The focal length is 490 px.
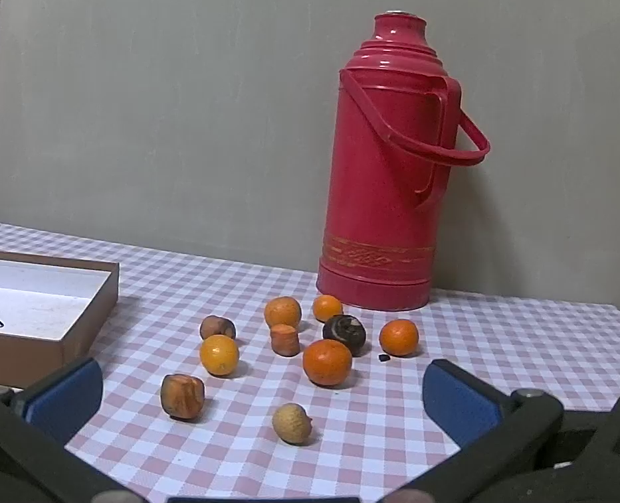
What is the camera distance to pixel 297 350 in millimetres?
457

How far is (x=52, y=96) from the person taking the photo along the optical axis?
77.0 centimetres

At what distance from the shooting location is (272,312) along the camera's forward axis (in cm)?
50.0

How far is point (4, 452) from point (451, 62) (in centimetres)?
73.0

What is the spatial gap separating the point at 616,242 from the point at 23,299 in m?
0.835

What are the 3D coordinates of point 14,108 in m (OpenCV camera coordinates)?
(-0.552, -0.271, 0.785)

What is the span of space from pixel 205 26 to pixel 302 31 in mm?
155

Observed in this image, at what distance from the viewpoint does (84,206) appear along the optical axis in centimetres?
80.3

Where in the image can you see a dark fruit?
(343, 334)

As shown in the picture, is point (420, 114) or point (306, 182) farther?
point (306, 182)

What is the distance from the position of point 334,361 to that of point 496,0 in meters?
0.586

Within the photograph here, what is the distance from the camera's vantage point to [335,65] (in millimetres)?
697

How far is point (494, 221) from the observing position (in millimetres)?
711

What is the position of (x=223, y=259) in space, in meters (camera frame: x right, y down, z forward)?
(-0.138, 0.012, 0.785)

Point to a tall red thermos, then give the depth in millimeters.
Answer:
[385, 174], 565 millimeters

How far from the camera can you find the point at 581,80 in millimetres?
644

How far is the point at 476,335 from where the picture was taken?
54.4cm

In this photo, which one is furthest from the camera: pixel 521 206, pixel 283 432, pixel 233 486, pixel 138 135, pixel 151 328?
pixel 138 135

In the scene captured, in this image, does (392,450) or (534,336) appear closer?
(392,450)
